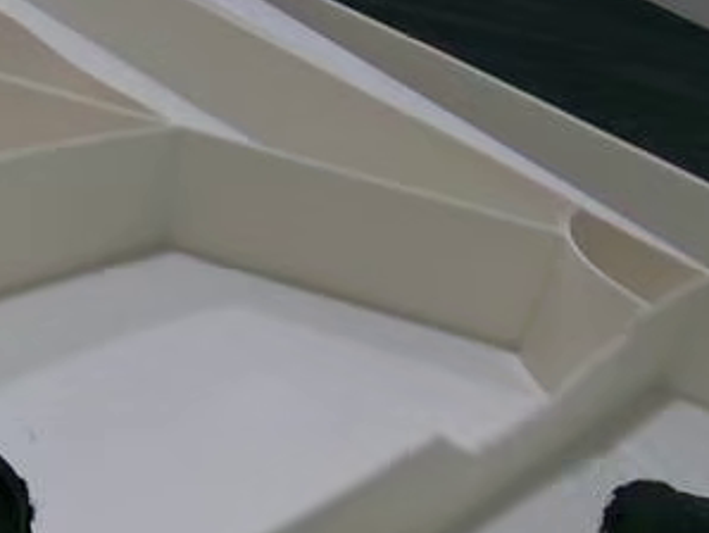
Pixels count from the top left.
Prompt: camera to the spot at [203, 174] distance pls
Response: 9.7 in

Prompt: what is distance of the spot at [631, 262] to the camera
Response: 9.5 in

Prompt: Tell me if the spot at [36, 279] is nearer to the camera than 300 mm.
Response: Yes

